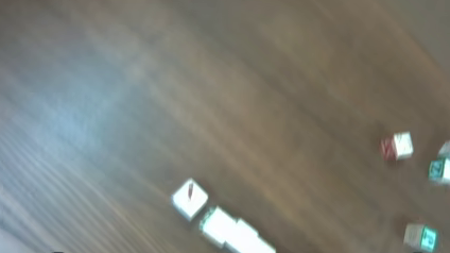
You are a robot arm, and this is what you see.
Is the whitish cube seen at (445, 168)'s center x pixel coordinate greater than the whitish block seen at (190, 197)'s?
yes
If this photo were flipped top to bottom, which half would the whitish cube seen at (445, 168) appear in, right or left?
right
